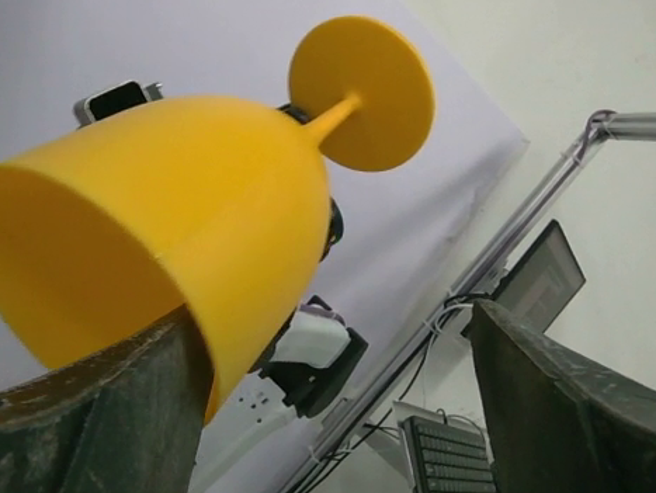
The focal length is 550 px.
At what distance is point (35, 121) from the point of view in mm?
787

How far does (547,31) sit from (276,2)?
1.642ft

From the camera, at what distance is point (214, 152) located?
14.1cm

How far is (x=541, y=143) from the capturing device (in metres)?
1.028

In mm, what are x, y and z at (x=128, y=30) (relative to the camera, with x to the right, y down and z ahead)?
(-283, -308, 783)

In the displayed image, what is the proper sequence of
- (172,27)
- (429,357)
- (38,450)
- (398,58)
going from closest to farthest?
(38,450) < (398,58) < (172,27) < (429,357)

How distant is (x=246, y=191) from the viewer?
141 mm

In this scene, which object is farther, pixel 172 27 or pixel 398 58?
pixel 172 27

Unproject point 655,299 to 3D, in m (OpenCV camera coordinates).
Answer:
(0.738, 0.120, 1.205)

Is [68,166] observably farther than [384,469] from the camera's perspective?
No

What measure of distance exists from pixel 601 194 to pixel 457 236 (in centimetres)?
34.0

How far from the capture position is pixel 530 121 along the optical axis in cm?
100.8

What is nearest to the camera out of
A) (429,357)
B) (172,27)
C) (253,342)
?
(253,342)

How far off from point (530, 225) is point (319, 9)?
475mm

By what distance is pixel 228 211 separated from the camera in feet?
0.436

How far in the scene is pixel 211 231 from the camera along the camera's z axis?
0.126 metres

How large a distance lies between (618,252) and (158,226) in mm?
1223

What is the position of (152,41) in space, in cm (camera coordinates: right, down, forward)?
(-25.2, -29.5, 79.2)

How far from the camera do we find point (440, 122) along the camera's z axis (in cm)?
94.8

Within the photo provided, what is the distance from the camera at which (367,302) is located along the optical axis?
980 mm

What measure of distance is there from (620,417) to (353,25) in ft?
0.674

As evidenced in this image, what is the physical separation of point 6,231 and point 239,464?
0.892 metres

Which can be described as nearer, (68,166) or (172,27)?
(68,166)
